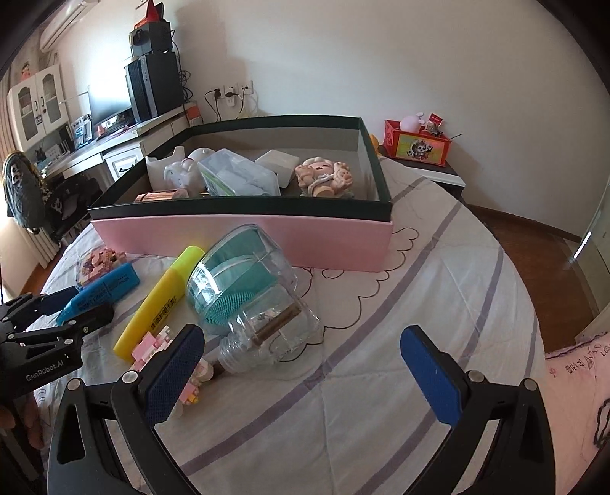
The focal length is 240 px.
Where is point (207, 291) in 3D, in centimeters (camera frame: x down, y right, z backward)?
(1.7, -5.2, -12.4)

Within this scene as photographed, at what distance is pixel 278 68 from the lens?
931 millimetres

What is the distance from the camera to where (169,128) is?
36.37 inches

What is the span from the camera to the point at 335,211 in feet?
0.45

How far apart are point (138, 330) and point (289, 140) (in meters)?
0.32

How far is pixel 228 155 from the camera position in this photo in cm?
17.9

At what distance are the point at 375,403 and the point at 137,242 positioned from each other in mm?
229

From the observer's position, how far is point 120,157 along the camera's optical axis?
2.614 feet

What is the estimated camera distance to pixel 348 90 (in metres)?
0.99

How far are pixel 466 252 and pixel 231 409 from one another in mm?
219

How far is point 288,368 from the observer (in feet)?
0.41

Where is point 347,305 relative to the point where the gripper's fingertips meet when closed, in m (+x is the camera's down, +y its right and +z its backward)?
(-0.007, 0.030, -0.021)

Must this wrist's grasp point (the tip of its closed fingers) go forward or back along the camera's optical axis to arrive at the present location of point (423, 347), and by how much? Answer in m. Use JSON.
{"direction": "back", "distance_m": 0.046}

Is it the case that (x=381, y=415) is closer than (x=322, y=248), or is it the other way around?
(x=381, y=415)

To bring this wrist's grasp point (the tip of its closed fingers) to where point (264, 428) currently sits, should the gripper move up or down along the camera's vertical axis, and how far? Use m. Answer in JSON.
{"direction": "down", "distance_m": 0.052}

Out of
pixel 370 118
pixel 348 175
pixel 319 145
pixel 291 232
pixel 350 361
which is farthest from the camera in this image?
pixel 370 118

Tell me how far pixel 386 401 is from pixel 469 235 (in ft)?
0.59

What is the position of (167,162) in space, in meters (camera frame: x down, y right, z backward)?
(-0.117, -0.158, -0.230)

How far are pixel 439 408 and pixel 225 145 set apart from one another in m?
0.40

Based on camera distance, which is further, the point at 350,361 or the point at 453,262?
the point at 453,262

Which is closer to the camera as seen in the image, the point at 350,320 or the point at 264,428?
the point at 264,428

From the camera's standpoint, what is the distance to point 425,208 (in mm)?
218

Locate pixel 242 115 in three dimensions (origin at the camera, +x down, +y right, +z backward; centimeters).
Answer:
(-83.9, -33.8, -114.4)

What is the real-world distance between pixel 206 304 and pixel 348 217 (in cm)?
9.8

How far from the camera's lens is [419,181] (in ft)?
0.84

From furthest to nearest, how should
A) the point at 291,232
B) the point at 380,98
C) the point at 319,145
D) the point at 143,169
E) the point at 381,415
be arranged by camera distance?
the point at 380,98 > the point at 319,145 > the point at 143,169 > the point at 291,232 > the point at 381,415

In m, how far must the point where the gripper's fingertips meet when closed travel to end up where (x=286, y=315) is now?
0.01
